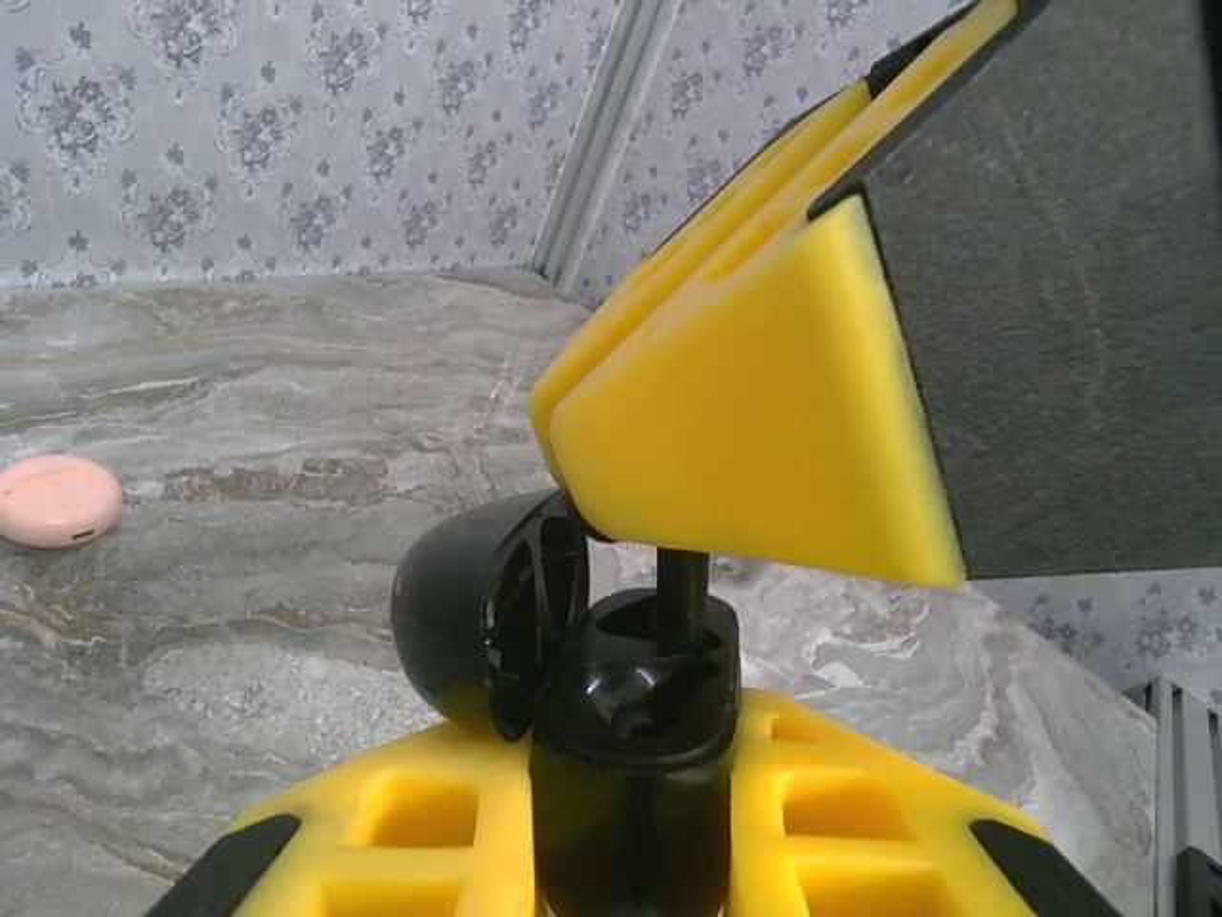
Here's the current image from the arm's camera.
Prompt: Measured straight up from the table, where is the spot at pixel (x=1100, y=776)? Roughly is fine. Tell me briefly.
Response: It's 0 millimetres up.

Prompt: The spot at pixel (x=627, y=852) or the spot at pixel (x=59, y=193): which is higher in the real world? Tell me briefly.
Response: It's the spot at pixel (x=627, y=852).

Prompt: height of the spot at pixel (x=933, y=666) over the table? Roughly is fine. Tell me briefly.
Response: Its height is 0 millimetres.

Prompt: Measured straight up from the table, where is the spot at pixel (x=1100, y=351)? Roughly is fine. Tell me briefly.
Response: Its height is 279 millimetres.

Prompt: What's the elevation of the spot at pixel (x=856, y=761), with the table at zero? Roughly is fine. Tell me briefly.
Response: It's 244 millimetres up.

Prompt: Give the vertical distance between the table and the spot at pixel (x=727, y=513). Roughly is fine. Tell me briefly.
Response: Its height is 253 millimetres.

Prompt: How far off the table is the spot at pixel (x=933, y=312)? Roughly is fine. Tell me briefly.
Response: Its height is 276 millimetres.

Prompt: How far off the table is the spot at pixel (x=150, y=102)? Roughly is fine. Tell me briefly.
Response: It's 113 millimetres up.

